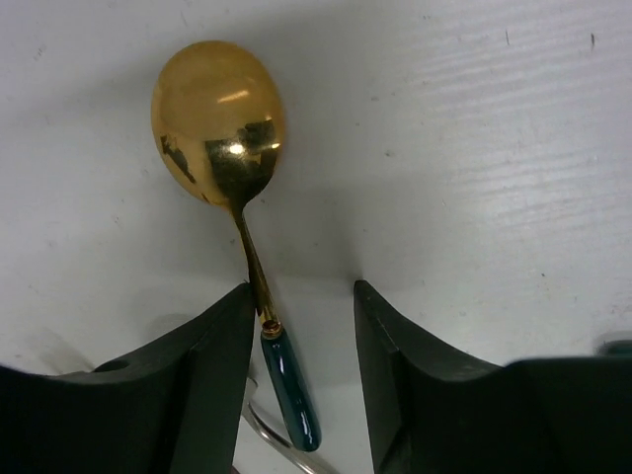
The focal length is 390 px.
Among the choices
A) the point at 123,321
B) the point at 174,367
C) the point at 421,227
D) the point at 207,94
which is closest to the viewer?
the point at 174,367

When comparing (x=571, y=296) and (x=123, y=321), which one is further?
(x=123, y=321)

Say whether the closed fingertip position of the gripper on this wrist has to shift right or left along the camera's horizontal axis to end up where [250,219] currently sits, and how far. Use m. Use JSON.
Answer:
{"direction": "left", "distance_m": 0.019}

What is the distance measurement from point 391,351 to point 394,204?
60 mm

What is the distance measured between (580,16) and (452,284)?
0.088 m

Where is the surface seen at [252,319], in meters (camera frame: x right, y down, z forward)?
(-0.024, 0.029, 0.143)

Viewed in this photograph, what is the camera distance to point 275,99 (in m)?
0.113

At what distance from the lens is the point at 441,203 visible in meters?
0.128

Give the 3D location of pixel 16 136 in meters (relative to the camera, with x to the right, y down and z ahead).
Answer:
(-0.102, -0.035, 0.130)

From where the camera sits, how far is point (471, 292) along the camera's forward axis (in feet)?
0.477

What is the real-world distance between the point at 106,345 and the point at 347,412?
118mm

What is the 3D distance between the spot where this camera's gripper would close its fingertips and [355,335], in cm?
2.8

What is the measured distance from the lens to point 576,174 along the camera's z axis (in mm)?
119

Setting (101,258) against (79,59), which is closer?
(79,59)

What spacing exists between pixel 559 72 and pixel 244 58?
0.087 meters

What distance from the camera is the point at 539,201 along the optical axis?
125mm

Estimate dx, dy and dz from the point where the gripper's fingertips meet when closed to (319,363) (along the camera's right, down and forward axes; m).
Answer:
(0.006, 0.036, 0.023)

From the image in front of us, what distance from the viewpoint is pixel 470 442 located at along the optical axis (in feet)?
0.153

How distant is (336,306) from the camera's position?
0.507 ft

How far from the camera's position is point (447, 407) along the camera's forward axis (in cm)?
4.7

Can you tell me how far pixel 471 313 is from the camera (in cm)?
15.0

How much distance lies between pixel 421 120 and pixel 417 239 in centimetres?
4.1

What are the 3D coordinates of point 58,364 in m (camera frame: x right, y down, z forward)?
(-0.128, 0.061, 0.190)

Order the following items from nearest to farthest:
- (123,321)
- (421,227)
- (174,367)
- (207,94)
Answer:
(174,367) → (207,94) → (421,227) → (123,321)

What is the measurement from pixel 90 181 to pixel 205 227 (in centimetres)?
4.3

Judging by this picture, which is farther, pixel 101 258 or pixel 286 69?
pixel 101 258

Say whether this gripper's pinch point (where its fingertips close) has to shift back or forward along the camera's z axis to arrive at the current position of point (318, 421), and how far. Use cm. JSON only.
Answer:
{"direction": "forward", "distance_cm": 4.4}
